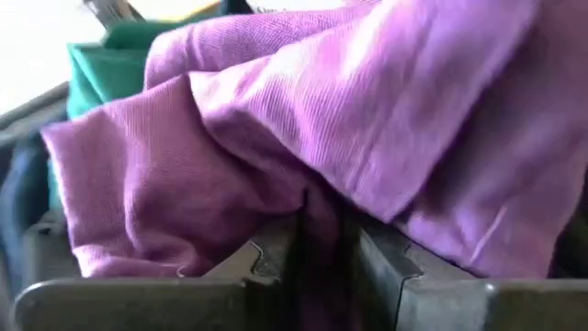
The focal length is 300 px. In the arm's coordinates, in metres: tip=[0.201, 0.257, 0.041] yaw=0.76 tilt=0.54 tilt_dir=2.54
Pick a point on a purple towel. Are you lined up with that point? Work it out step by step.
Purple towel: at (367, 120)
Going straight down, the gripper lands at: (323, 220)
Gap right in the image ≈ 0.012 m
Gap up in the image ≈ 0.023 m
Image right, in the arm's axes = (cos(yaw), sin(yaw)) = (cos(0.76), sin(0.76)) = (0.725, 0.689)
Image up, in the arm's axes = (-sin(yaw), cos(yaw)) = (-0.689, 0.725)
Move = gap right × image right + gap up × image up = 0.012 × (0.725, 0.689) + 0.023 × (-0.689, 0.725) = (-0.007, 0.025) m
Target = tip + move = (0.201, 0.257) + (-0.007, 0.025) = (0.194, 0.282) m
Distance to move = √((-0.007)² + 0.025²) = 0.026 m
Lined up (within 0.02 m)? 0.026 ≥ 0.02, so no
